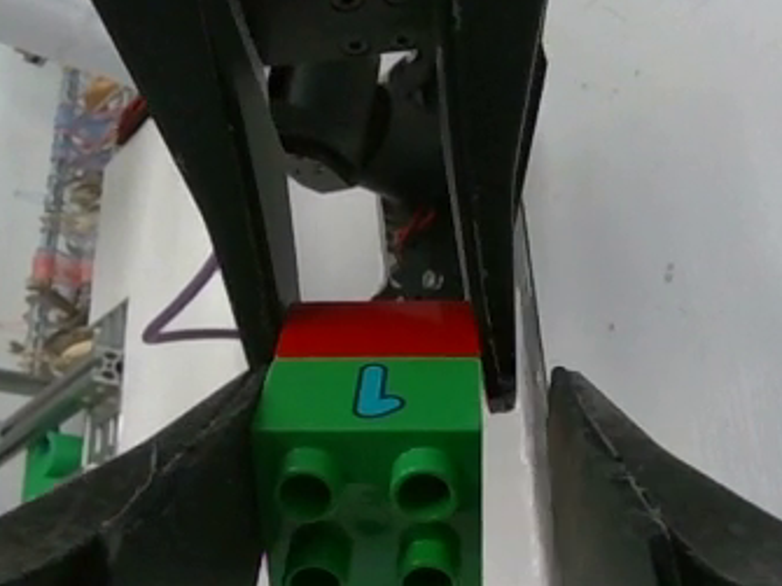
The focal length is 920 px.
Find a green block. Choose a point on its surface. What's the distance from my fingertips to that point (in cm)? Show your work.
Where the fingertips would meet: pixel (412, 387), depth ≈ 14.9 cm
Green block: pixel (367, 442), depth ≈ 12.2 cm
Ahead = object depth − fingertip depth = 12.2 − 14.9 = -2.7 cm
Right of the fingertips ≈ -0.5 cm
Down from the fingertips ≈ 0.4 cm
Total distance = √(ahead² + right² + down²) = √((-2.7)² + (-0.5)² + 0.4²) = 2.8 cm
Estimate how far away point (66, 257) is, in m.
2.16
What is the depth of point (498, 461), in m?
0.48
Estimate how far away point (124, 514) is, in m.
0.09
